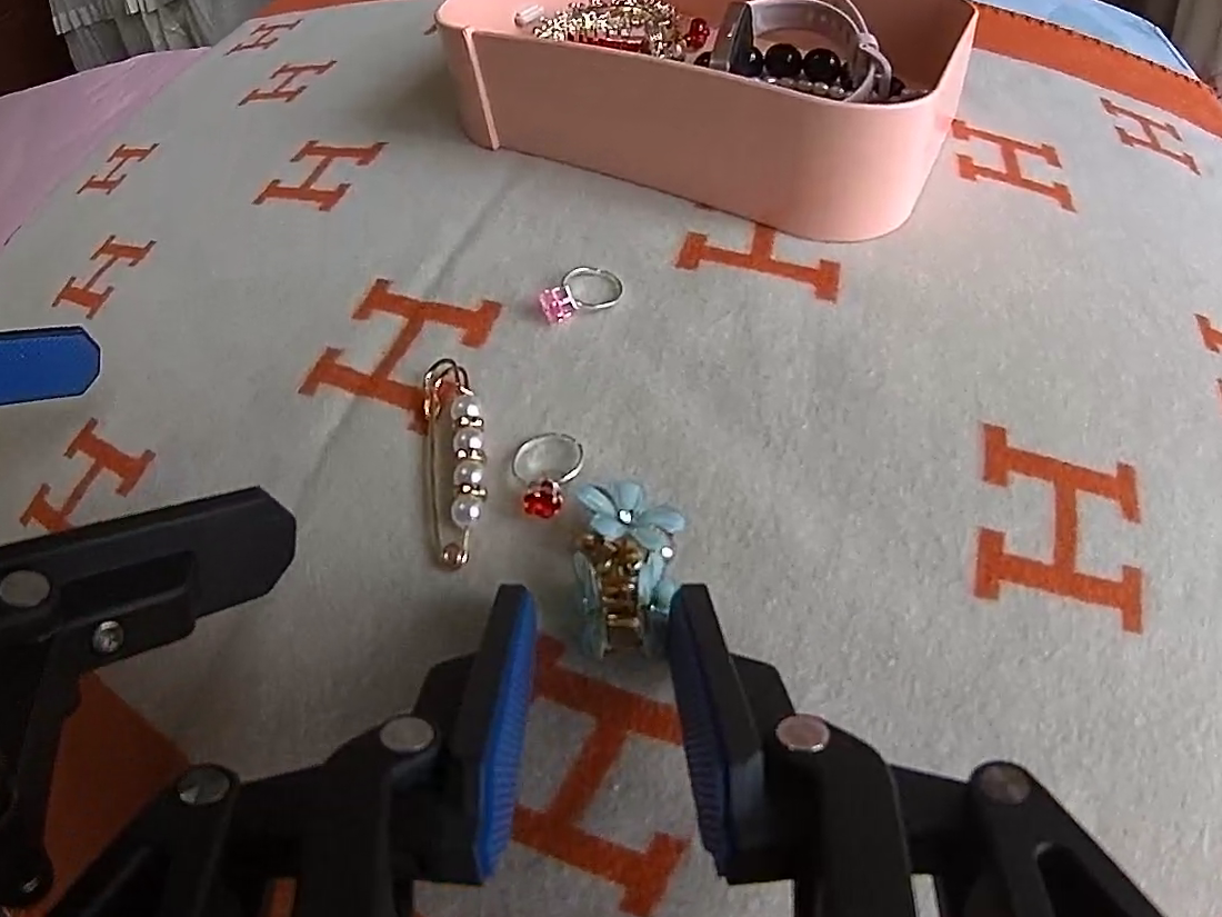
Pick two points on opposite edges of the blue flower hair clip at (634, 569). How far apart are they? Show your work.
True span ≈ 1.8 cm
Edges: (574, 569), (669, 570)
Span in pixels = √((669 − 574)² + (570 − 569)²) = 95 px
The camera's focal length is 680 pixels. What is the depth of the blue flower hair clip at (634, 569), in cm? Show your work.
Depth = focal length × true span ÷ span in pixels = 680 × 1.8 ÷ 95 = 12.9 cm
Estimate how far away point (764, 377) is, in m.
0.159
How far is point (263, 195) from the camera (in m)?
0.236
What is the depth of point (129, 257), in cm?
23.1
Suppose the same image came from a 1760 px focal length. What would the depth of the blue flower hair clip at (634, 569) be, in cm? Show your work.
Depth = focal length × true span ÷ span in pixels = 1760 × 1.8 ÷ 95 = 33.3 cm
